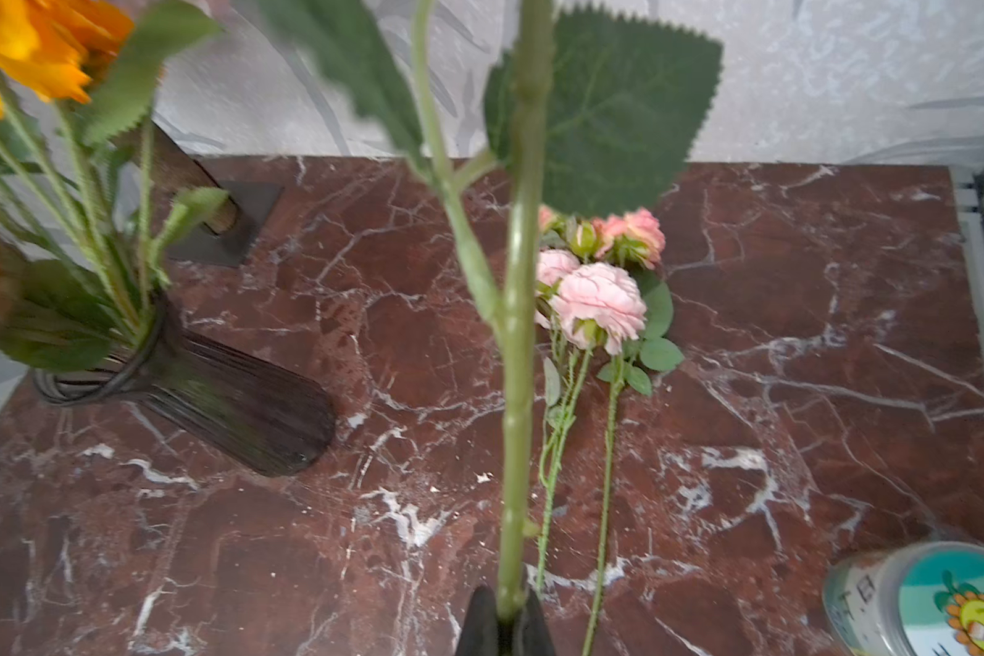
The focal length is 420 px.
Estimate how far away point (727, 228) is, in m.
0.457
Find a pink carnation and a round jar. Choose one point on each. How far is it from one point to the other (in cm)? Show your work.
Pink carnation: at (598, 293), depth ≈ 33.1 cm
Round jar: at (944, 617), depth ≈ 23.3 cm
Gap across the image ≈ 25.2 cm
Depth gap = 33.1 - 23.3 = 9.8 cm
Total distance = √(gap across the image² + depth gap²) = √(25.2² + 9.8²) = 27.0 cm
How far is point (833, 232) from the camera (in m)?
0.429
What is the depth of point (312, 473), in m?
0.444
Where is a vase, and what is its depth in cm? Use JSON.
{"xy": [252, 408], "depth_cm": 36.3}
